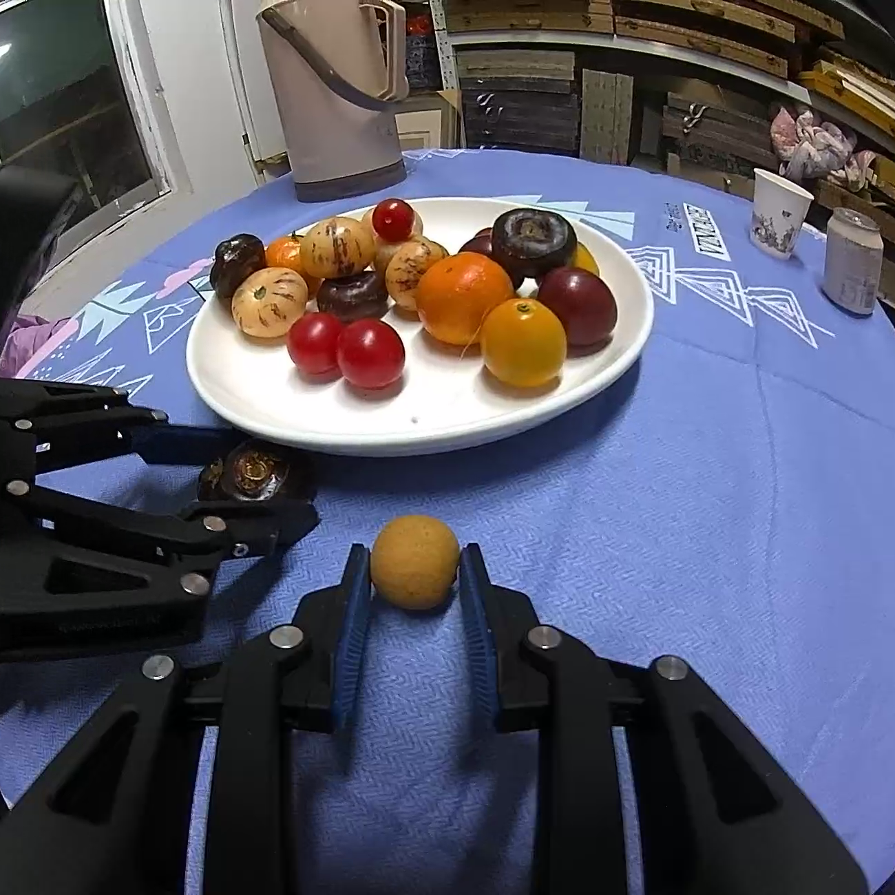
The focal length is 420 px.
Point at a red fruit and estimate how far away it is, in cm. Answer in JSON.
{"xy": [371, 349], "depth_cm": 17.5}
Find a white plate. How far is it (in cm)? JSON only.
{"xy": [447, 405], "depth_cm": 18.2}
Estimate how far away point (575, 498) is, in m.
0.152
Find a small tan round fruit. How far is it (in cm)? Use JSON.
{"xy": [413, 560], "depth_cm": 11.4}
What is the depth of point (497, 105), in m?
1.013
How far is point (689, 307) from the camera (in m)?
0.225
